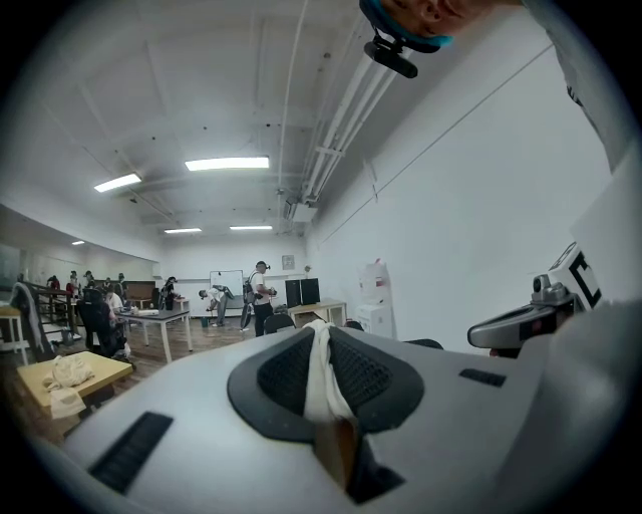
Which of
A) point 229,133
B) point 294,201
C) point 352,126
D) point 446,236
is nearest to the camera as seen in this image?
point 446,236

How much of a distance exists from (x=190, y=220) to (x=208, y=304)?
2862mm

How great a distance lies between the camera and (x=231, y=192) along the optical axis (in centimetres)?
329.6

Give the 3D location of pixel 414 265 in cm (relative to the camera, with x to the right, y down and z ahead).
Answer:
(86.5, 9.9, 126.4)

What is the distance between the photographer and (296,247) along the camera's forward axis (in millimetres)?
5551

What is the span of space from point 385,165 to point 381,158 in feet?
0.441

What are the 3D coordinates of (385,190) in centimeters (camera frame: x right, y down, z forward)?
(73.6, -73.2, 156.7)

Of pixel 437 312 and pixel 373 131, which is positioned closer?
pixel 437 312

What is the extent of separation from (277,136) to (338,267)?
2669 mm

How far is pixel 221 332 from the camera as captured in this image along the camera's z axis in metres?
3.227

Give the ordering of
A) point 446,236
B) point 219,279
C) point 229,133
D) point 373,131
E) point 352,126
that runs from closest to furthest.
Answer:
point 446,236, point 352,126, point 373,131, point 229,133, point 219,279

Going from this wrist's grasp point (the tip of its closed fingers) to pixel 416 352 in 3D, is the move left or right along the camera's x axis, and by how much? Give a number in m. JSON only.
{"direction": "right", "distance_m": 0.048}

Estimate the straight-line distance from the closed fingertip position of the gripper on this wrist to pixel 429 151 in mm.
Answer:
1563

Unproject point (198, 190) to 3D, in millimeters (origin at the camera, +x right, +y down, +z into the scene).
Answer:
(-2963, -1565, 2926)

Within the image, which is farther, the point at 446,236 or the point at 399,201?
the point at 399,201

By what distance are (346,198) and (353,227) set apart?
22.56 inches

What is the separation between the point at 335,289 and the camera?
3105 millimetres

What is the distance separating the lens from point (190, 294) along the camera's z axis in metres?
4.208

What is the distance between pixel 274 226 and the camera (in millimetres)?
4961

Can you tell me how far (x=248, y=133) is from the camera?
2010 mm

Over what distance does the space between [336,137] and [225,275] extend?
512.6cm

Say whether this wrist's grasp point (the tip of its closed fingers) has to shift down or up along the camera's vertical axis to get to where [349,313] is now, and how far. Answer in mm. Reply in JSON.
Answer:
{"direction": "down", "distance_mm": 970}

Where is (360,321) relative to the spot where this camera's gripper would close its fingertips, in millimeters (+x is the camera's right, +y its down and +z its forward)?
(447, 710, 1507)

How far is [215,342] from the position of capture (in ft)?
8.480

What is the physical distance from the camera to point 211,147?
2064 millimetres

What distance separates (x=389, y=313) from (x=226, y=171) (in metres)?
3.757

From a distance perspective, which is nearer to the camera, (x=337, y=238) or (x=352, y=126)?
(x=352, y=126)
